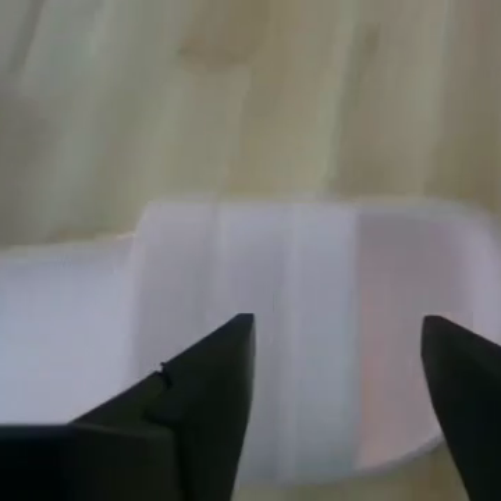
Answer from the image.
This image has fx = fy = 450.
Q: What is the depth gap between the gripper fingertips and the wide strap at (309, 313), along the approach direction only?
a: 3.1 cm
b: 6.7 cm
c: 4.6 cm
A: a
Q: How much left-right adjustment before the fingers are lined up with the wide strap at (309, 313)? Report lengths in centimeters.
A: 0.7 cm left.
